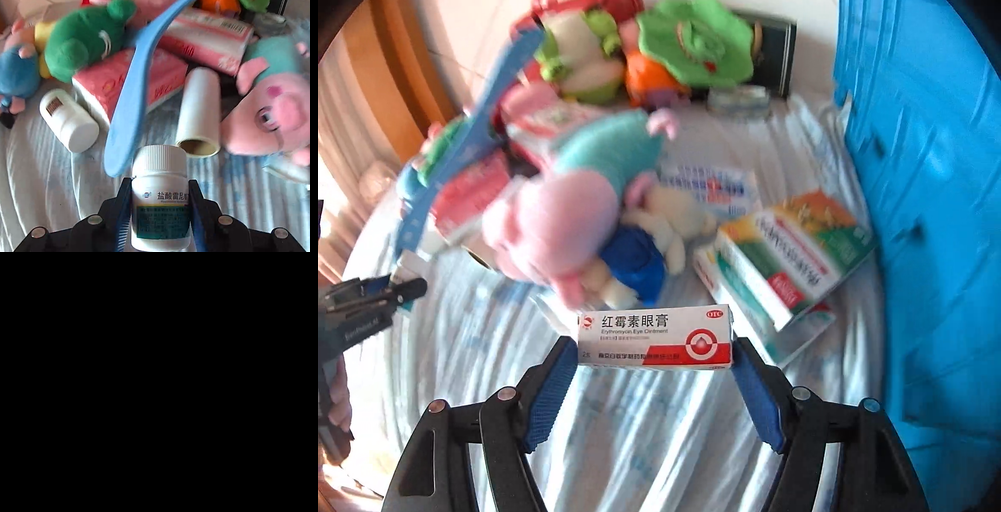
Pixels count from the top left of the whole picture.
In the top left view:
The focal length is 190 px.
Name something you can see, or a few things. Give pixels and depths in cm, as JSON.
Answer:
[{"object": "striped cloth", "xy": [4, 189], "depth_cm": 17.5}, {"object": "white pill bottle", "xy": [159, 205], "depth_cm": 9.4}, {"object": "white roll", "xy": [199, 115], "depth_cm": 18.6}, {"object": "pink pig plush", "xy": [283, 112], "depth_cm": 14.5}, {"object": "green plush", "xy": [85, 41], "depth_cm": 17.7}]

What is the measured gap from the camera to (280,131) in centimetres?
14.4

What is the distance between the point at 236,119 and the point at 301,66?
4.40 inches

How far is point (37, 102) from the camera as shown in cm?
25.2

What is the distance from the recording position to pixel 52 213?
16.6 cm

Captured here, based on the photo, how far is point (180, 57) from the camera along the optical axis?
231 mm

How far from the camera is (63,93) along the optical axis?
0.663 ft

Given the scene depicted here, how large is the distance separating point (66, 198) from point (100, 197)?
0.132 feet

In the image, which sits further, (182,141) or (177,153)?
(182,141)

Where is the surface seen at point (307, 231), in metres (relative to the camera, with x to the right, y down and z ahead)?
(0.174, 0.117, 0.138)

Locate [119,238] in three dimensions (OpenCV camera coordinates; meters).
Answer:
(-0.015, 0.048, 0.071)

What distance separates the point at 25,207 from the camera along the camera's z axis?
0.544ft

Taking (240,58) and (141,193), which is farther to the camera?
(240,58)

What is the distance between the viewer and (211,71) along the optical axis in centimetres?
22.0

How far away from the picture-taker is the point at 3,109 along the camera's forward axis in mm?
199

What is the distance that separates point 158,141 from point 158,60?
0.300 feet

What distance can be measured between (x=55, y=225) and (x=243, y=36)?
29.8 cm

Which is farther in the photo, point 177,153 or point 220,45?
point 220,45
